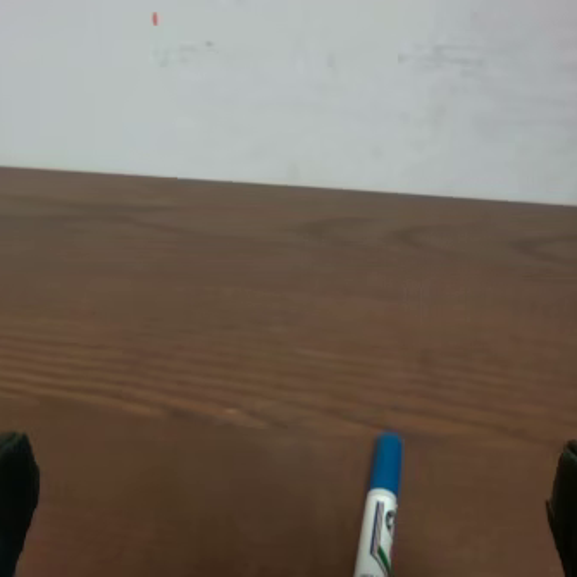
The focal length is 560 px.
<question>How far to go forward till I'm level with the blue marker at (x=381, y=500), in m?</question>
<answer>0.12 meters</answer>
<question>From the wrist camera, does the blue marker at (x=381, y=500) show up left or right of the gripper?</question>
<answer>Right</answer>
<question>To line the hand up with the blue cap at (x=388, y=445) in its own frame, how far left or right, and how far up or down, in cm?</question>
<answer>Right by 5 centimeters, down by 15 centimeters</answer>
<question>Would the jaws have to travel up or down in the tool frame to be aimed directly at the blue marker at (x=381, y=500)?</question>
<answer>Down</answer>
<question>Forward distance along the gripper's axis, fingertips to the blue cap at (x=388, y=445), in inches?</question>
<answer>6 inches</answer>
